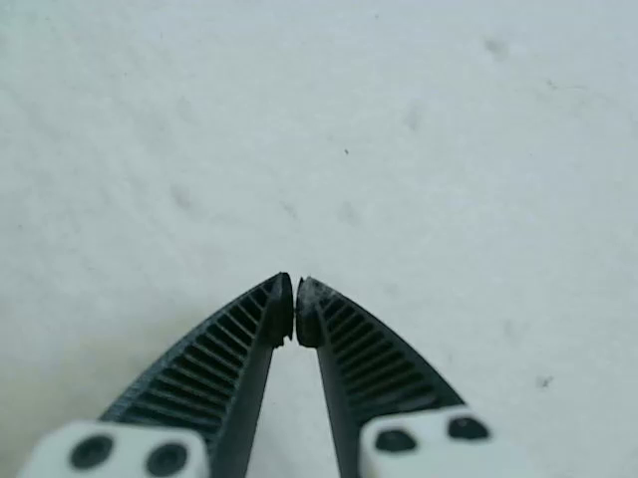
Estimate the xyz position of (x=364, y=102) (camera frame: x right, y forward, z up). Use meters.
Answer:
(0.023, 0.205, 0.059)

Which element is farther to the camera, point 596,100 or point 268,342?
point 596,100

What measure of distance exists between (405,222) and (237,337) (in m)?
0.11

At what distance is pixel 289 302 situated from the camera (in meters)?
0.13

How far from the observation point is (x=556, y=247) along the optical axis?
8.13 inches

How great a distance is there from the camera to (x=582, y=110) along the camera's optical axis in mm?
236

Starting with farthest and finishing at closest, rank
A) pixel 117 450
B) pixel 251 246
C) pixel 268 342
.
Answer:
pixel 251 246 > pixel 268 342 > pixel 117 450

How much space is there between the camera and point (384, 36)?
219 millimetres

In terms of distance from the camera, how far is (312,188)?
189mm

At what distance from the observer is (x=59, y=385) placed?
0.15 meters

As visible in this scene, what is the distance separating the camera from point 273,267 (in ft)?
0.58

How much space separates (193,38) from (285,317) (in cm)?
13.9

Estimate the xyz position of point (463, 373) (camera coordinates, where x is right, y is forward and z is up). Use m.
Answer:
(0.059, 0.180, -0.056)

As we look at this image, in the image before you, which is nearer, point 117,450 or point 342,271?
point 117,450

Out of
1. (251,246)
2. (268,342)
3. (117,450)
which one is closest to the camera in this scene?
(117,450)

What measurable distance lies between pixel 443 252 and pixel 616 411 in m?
0.10

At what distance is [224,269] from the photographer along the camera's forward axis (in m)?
0.17

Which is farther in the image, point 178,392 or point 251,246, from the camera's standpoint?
point 251,246

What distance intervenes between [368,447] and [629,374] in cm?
17.4

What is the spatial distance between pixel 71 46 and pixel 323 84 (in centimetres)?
10.8

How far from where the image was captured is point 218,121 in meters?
0.19

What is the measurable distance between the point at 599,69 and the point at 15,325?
0.30 metres

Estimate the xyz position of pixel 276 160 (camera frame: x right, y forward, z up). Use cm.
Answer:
(-1.5, 18.9, 3.0)
